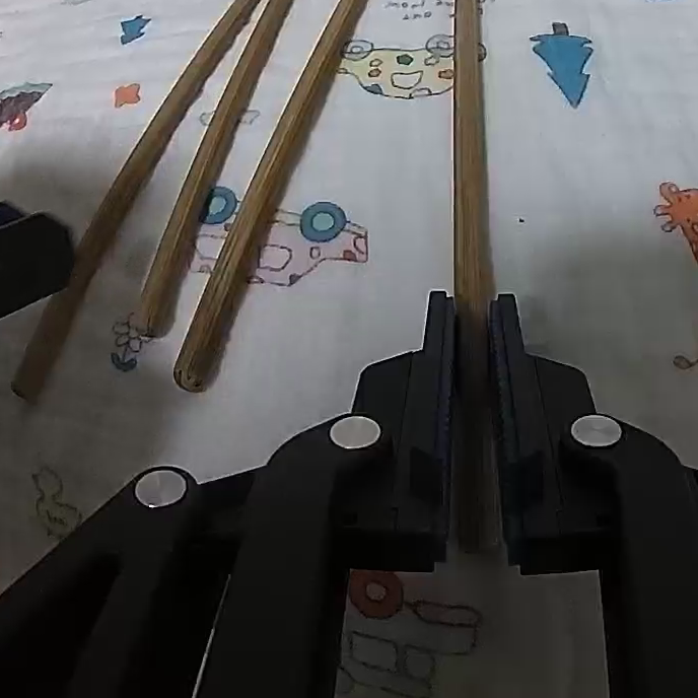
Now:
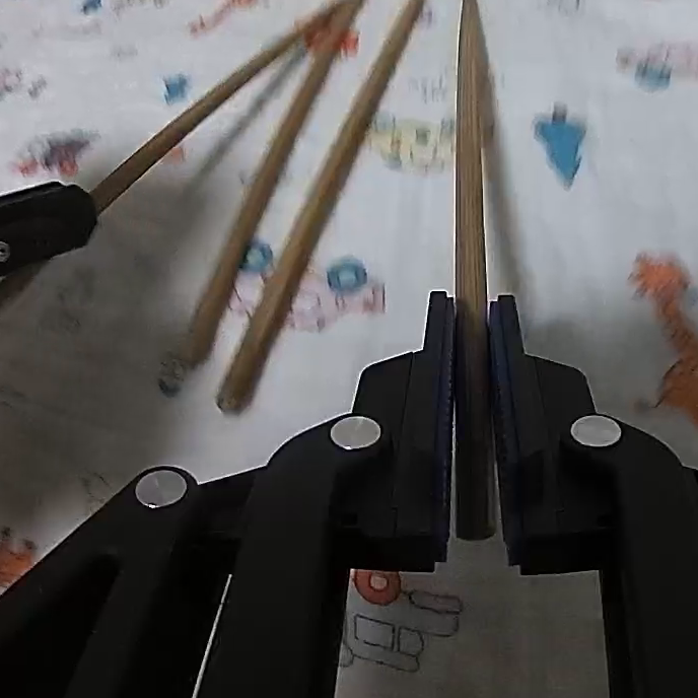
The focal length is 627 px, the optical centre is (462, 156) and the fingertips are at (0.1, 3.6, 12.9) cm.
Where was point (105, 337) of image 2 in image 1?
[55, 308]
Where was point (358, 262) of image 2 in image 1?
[336, 206]
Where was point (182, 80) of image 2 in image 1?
[140, 21]
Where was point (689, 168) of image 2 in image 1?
out of view
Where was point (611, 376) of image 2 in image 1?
[641, 330]
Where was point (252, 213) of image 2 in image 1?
[213, 157]
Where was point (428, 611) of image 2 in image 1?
[437, 624]
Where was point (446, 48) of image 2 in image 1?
out of view
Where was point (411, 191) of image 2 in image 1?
[395, 121]
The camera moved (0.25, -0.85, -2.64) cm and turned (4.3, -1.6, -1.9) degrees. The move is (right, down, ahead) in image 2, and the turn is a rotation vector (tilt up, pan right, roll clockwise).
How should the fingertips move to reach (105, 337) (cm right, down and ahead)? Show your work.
In image 1: (55, 308)
Lens distortion: too large to triangulate
Estimated depth ~ 17.1 cm
Right of the camera ~ -11.5 cm
Down from the camera ~ 5.8 cm
From the fingertips = (right, down, depth) - fingertips = (-11.5, 5.8, 17.1) - (0.1, 3.6, 12.9) = (-11.6, 2.2, 4.2) cm
Between the fingers? no
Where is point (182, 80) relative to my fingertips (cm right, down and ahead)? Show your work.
In image 1: (140, 21)
Lens distortion: too large to triangulate
Estimated depth ~ 26.7 cm
Right of the camera ~ -13.0 cm
Down from the camera ~ -3.5 cm
From the fingertips = (right, down, depth) - fingertips = (-13.0, -3.5, 26.7) - (0.1, 3.6, 12.9) = (-13.1, -7.1, 13.8) cm
Between the fingers? no
